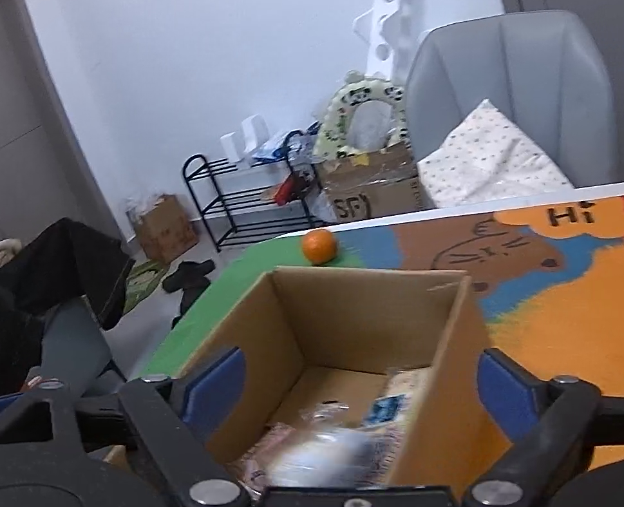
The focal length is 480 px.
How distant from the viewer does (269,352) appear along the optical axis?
1.187 ft

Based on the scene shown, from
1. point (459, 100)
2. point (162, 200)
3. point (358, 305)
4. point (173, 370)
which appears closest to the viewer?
point (358, 305)

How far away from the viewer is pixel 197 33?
2.097m

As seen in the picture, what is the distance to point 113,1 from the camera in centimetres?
214.2

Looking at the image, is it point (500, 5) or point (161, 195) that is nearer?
point (500, 5)

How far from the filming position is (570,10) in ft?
4.834

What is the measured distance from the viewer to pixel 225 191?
2.574 m

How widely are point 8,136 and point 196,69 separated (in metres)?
1.199

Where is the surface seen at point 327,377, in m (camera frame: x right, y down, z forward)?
(0.012, 0.101, 0.383)

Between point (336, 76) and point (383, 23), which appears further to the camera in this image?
point (336, 76)

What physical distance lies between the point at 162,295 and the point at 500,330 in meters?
2.199

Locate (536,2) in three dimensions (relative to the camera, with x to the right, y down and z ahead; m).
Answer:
(0.837, -0.959, 1.513)

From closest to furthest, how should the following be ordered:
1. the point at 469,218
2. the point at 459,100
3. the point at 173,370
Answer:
the point at 173,370
the point at 469,218
the point at 459,100

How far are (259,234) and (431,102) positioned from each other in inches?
63.52

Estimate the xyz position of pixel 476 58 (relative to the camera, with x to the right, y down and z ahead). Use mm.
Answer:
(365, -443, 982)

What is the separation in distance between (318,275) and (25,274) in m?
1.417

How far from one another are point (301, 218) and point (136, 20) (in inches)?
52.89

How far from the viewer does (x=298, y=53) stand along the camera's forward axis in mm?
1983

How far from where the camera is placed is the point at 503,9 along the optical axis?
62.36 inches

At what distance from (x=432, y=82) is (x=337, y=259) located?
0.642 m

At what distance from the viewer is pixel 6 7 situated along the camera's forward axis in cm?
215.1

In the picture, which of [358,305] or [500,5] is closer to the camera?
[358,305]

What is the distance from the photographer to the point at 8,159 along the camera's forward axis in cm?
229.4
